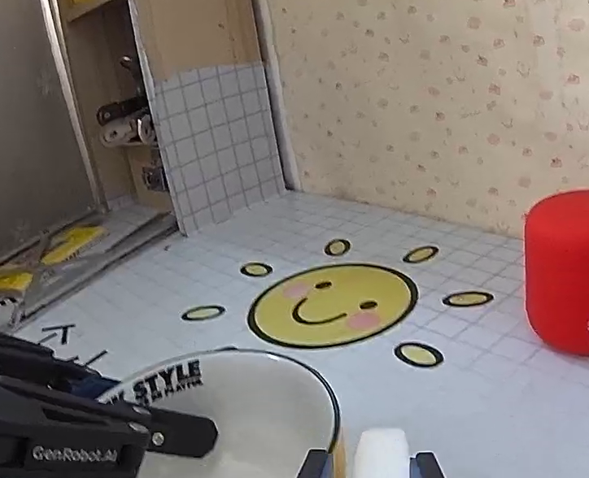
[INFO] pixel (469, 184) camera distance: 50.0 centimeters
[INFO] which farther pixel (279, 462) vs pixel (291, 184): Pixel (291, 184)
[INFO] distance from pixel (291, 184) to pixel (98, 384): 46.3 centimeters
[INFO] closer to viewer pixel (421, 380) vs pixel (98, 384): Pixel (98, 384)
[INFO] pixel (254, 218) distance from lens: 62.7 centimeters
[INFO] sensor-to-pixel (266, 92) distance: 64.8 centimeters
